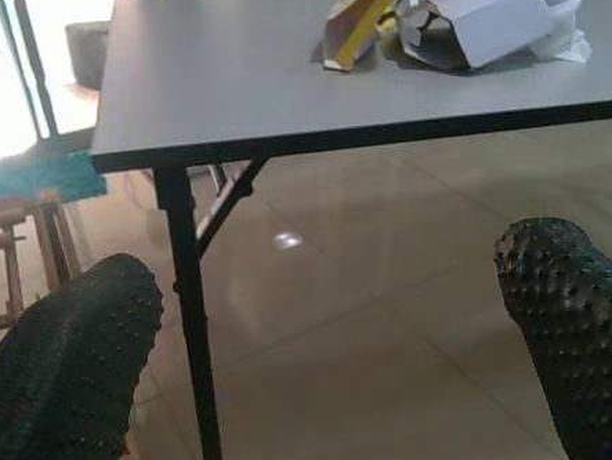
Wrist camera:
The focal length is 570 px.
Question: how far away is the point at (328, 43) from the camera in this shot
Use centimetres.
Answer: 56.3

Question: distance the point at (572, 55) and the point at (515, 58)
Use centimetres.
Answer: 6.0

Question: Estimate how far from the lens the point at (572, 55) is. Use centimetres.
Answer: 59.1

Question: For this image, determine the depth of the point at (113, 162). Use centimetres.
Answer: 42.1

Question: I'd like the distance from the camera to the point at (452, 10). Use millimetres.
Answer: 549

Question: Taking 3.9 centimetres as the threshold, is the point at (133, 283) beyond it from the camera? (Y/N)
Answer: Y

